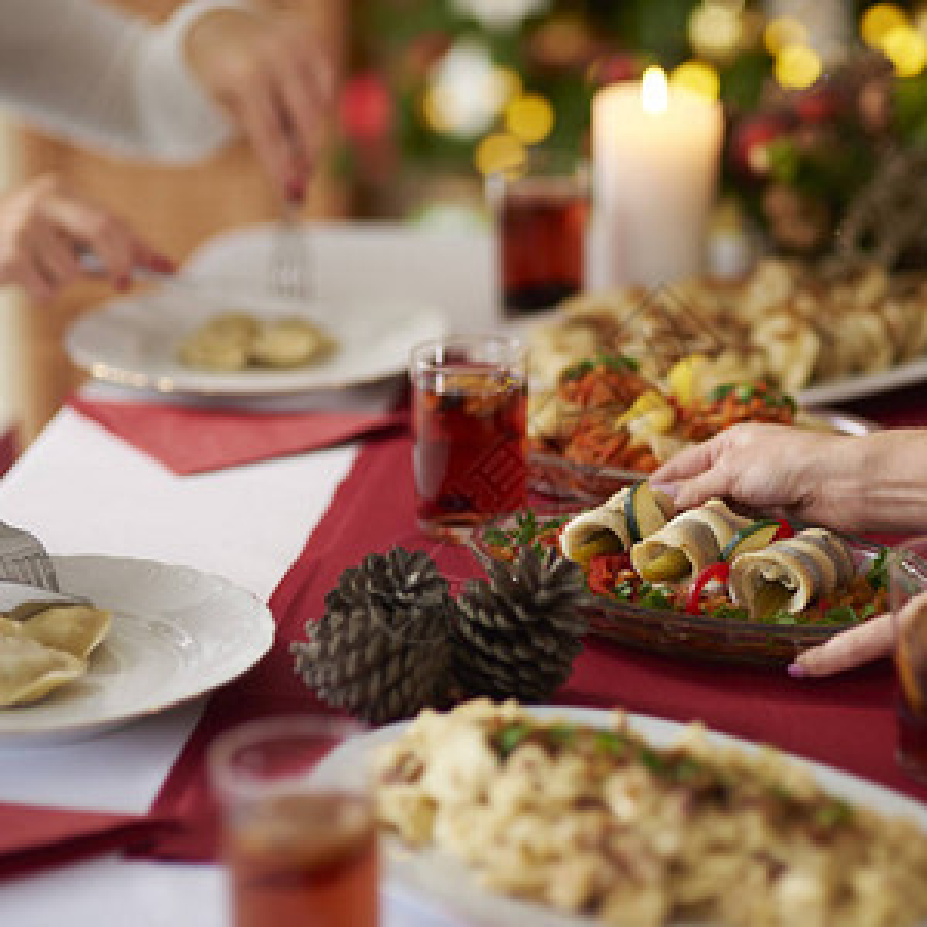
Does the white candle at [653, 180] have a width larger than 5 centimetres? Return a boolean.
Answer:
True
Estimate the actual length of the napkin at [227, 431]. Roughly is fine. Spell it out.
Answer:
Twenty-two centimetres.
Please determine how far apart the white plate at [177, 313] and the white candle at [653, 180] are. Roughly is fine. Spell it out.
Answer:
Thirty-eight centimetres.
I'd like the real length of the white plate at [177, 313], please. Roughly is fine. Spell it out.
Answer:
Twenty-seven centimetres.
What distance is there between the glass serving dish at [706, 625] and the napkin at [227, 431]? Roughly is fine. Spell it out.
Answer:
Forty-nine centimetres.
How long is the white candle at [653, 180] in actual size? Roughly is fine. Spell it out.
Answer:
Seventeen centimetres.
